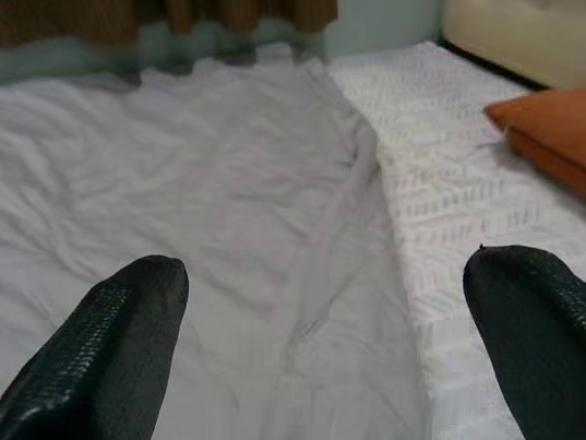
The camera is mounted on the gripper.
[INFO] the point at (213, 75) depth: 37.3 inches
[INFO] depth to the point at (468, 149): 29.3 inches
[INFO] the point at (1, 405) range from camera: 2.2 inches
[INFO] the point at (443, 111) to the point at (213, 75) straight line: 18.9 inches
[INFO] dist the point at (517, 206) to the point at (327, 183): 10.4 inches
